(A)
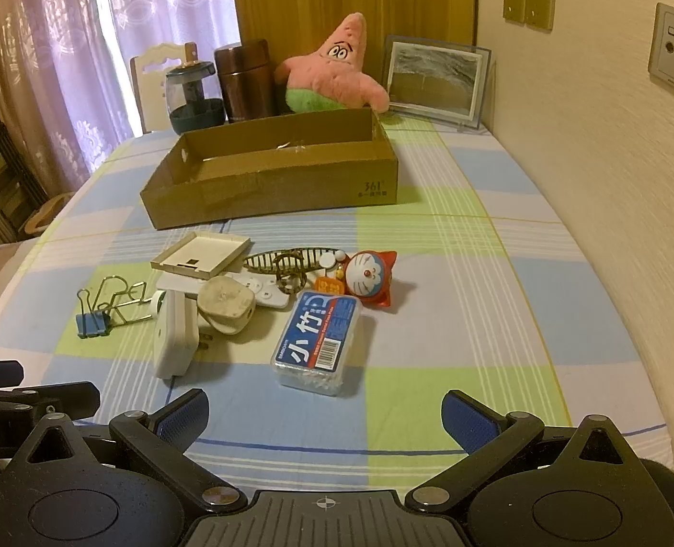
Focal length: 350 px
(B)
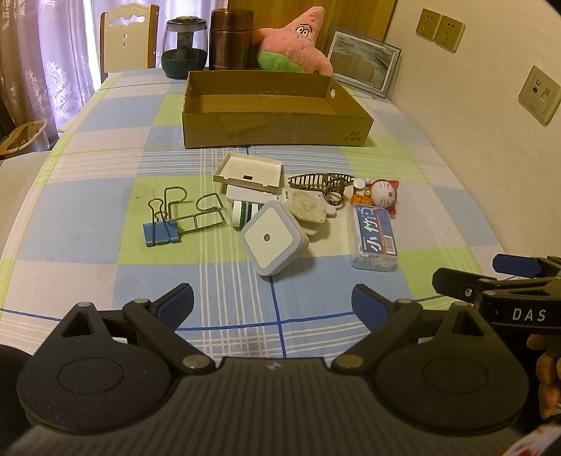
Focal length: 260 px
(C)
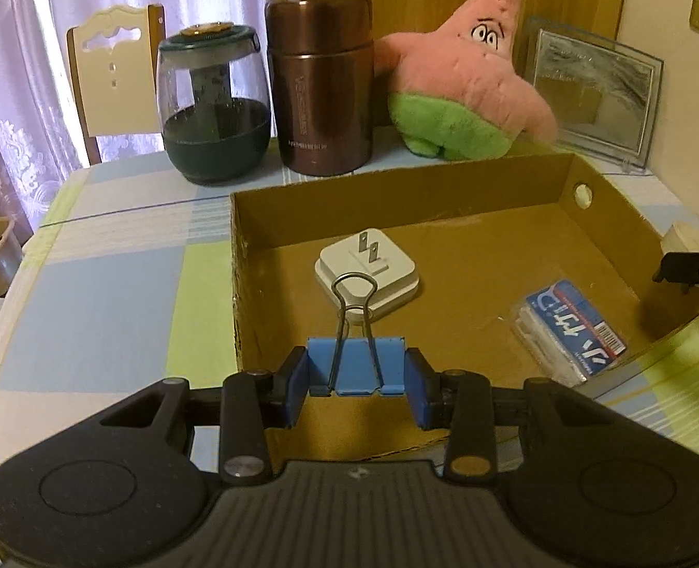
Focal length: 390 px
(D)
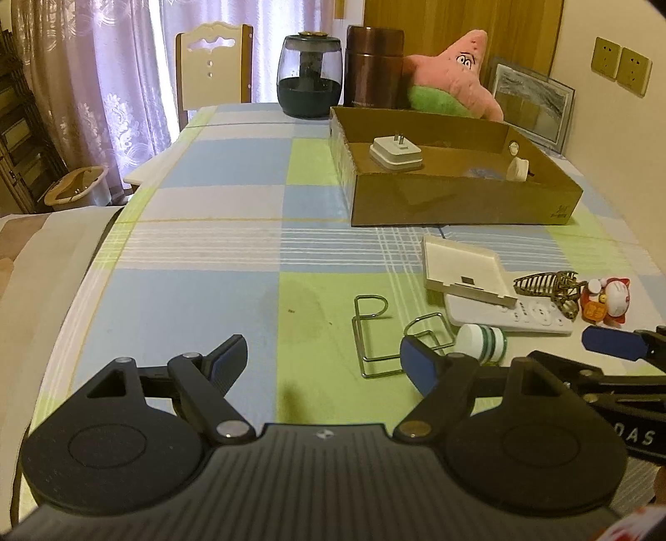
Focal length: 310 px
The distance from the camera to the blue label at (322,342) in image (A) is 27.3 cm.
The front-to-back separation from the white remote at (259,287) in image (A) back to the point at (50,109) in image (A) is 97.9 cm.
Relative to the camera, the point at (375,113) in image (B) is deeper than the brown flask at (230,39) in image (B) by 8.0 cm.
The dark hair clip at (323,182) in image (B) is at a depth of 38.0 cm.
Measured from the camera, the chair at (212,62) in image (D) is 98.9 cm away.
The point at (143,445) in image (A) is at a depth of 6.6 cm.
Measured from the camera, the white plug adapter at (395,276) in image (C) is 26.8 cm away.
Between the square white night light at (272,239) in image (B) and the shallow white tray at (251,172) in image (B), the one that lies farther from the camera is the shallow white tray.
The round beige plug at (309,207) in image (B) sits 30.4 cm from the camera.
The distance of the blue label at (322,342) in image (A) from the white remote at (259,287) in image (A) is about 10.5 cm.
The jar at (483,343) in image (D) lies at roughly 20.0 cm from the camera.
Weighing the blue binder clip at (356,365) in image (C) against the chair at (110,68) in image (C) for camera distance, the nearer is the blue binder clip.
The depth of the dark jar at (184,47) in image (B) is 52.6 cm.
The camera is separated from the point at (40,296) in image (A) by 37.6 cm.
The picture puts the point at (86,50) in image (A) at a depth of 116.3 cm.
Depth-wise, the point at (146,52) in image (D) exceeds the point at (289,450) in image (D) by 98.5 cm.
